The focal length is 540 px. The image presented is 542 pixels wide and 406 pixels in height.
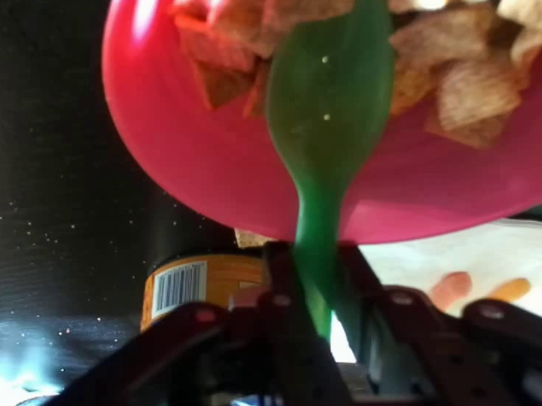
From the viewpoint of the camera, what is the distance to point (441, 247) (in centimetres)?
25.4

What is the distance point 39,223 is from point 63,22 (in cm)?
11.2

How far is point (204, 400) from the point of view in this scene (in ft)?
0.392

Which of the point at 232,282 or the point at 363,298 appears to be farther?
the point at 232,282

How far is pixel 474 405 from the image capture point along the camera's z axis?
8.8 cm

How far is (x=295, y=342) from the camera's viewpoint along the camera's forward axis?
10.3 centimetres

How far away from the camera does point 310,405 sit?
0.085 metres

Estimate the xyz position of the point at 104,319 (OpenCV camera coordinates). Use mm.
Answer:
(-102, 72, 320)

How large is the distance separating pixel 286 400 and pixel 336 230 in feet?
0.215

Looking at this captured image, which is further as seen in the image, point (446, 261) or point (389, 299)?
point (446, 261)

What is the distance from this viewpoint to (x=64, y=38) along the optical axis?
0.158 metres

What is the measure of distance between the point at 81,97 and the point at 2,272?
5.52 inches

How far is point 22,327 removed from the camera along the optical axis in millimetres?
326

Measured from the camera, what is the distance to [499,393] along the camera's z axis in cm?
9.2

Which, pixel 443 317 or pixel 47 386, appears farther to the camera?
pixel 47 386

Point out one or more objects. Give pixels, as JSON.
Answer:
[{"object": "pink bowl", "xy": [242, 171]}]

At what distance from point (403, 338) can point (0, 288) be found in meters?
0.249

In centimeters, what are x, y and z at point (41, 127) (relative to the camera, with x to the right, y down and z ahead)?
(-8.3, -2.8, 18.8)
